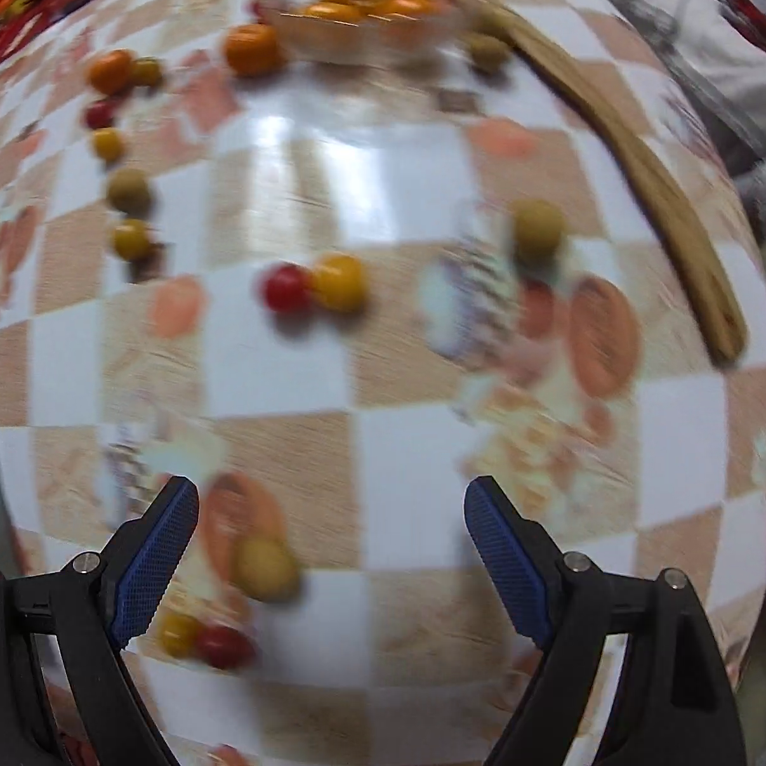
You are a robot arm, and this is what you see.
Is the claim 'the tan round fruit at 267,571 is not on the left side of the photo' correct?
no

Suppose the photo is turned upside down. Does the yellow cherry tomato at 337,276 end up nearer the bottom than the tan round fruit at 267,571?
yes

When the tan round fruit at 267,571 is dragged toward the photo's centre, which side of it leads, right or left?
right

